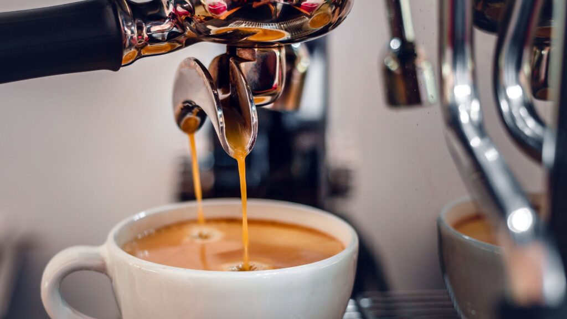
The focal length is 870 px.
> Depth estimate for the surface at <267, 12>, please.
26.0 cm
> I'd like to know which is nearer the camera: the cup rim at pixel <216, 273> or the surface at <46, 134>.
The cup rim at pixel <216, 273>
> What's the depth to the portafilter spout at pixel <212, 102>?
27.4 cm
